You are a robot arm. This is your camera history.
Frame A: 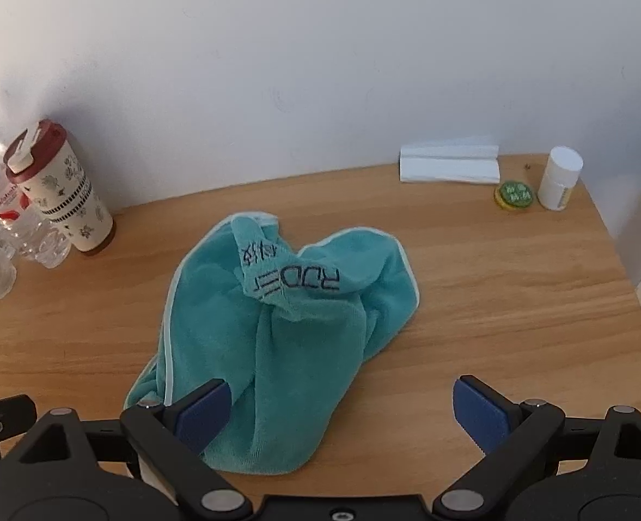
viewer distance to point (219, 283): 35 centimeters
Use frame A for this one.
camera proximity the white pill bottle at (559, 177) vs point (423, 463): point (423, 463)
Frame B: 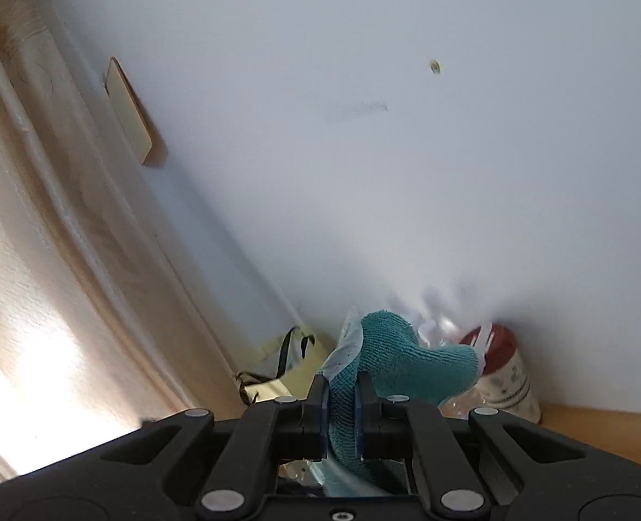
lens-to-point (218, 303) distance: 115 centimeters
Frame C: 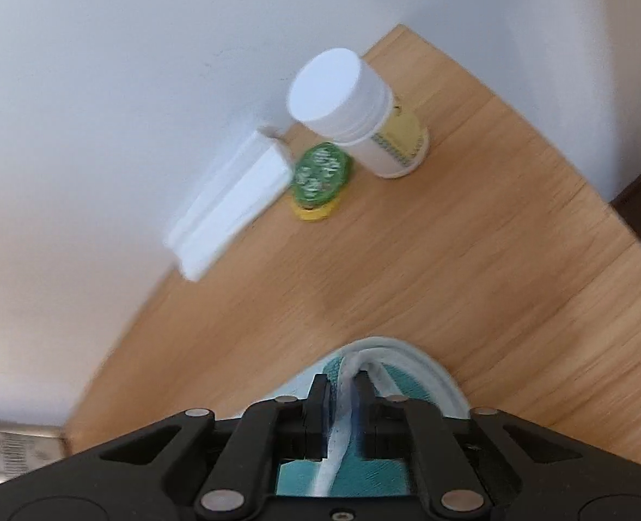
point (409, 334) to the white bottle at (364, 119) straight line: 10 centimeters
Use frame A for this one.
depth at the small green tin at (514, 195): 44 centimeters
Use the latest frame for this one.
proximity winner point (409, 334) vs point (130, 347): point (409, 334)
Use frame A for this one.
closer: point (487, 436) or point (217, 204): point (487, 436)
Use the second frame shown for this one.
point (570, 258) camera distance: 41 centimeters
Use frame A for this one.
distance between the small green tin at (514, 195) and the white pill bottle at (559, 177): 6 centimeters
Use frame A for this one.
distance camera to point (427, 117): 46 centimeters
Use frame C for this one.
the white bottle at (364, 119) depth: 16 centimeters
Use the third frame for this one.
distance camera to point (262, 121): 26 centimeters
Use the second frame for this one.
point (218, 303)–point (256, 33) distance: 79 centimeters
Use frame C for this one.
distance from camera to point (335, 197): 23 centimeters
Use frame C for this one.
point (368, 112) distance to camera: 16 centimeters
